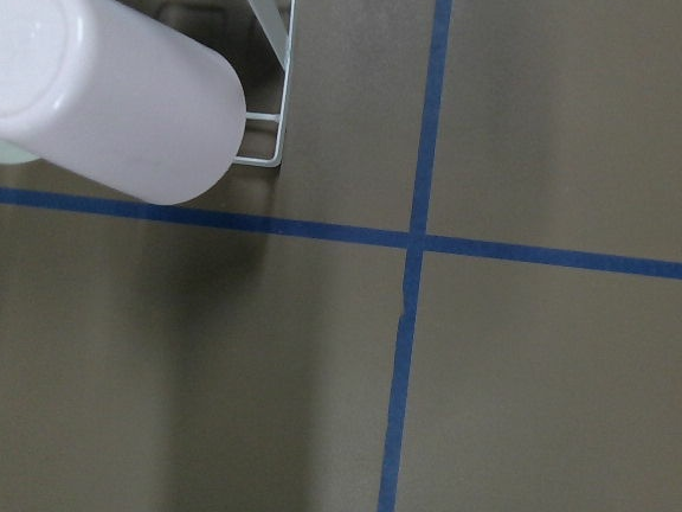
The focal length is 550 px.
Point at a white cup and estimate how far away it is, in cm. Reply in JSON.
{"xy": [92, 85], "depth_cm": 17.3}
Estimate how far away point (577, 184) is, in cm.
32.7
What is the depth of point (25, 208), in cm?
33.2
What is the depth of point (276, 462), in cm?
32.3
